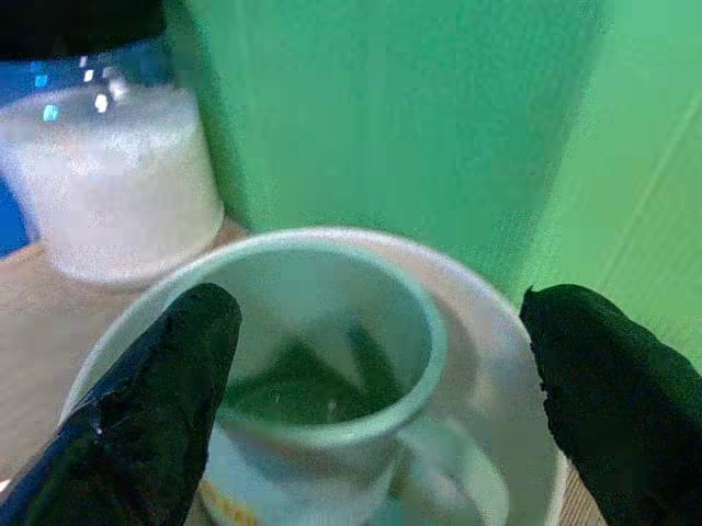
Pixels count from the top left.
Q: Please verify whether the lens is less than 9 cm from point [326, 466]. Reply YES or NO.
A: NO
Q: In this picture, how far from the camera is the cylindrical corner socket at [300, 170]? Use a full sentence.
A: There isn't a cylindrical corner socket in this view.
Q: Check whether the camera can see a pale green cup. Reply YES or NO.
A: YES
